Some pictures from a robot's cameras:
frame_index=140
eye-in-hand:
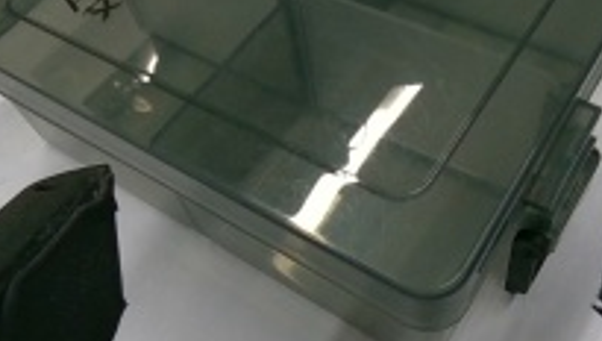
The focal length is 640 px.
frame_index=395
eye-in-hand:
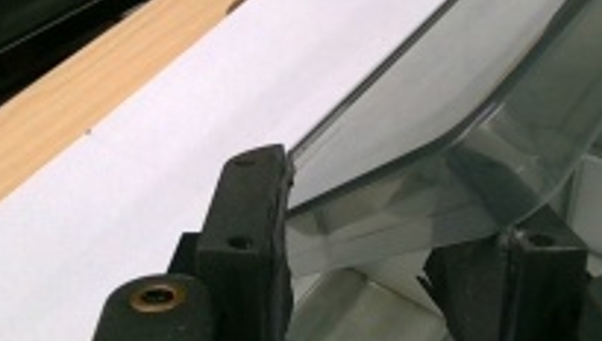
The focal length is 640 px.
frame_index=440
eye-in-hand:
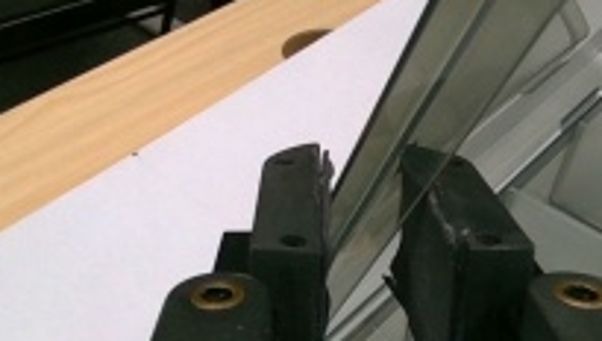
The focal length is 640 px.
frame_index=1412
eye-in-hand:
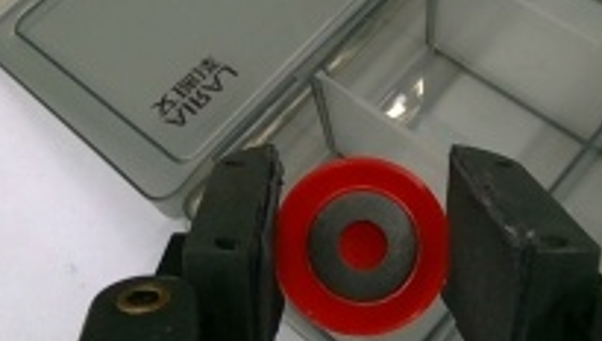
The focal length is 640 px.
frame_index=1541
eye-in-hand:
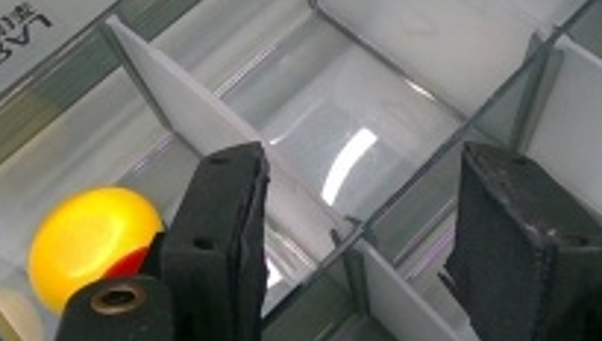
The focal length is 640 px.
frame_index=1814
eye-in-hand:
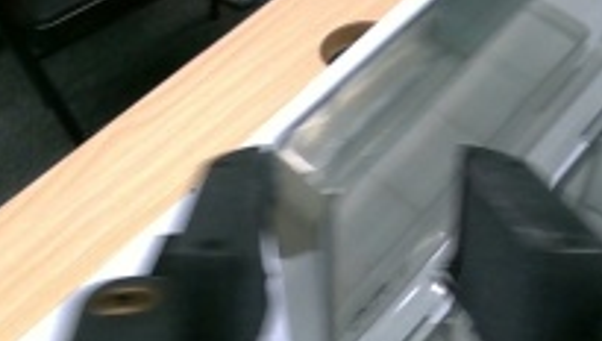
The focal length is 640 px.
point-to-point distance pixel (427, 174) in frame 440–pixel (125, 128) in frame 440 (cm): 27.4
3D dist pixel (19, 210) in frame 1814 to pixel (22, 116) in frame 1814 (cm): 117.7
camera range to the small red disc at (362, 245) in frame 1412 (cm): 9.4
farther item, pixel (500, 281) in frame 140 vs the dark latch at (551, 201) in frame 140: pixel (500, 281) in frame 140
